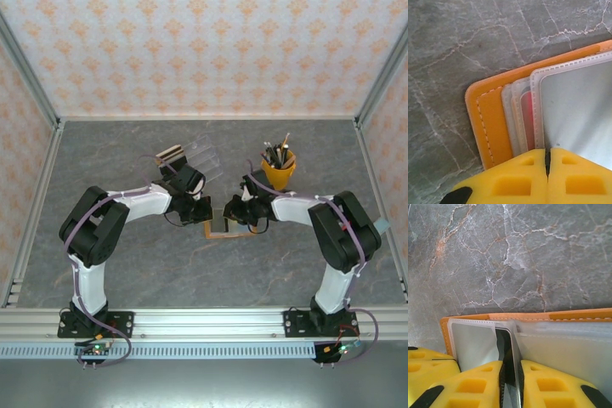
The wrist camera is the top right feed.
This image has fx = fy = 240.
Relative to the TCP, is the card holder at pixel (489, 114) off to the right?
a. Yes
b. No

b. No

